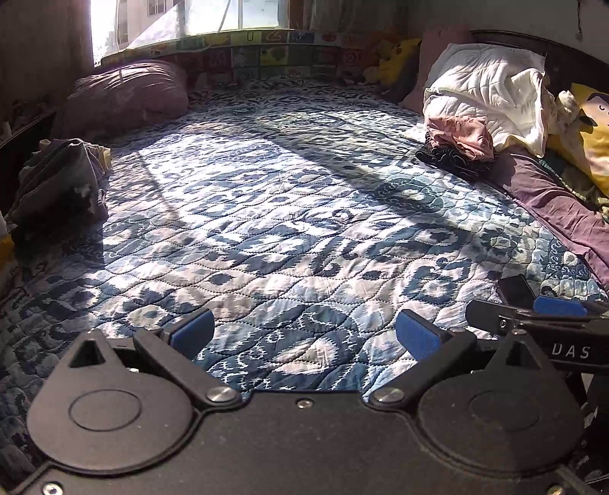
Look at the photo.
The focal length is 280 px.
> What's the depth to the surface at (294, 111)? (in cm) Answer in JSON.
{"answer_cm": 112.5}
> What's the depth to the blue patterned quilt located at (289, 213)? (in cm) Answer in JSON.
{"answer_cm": 50.5}
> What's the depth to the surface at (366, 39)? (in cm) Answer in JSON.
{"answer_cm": 147.2}
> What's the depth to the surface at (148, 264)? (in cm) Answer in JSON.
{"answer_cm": 39.3}
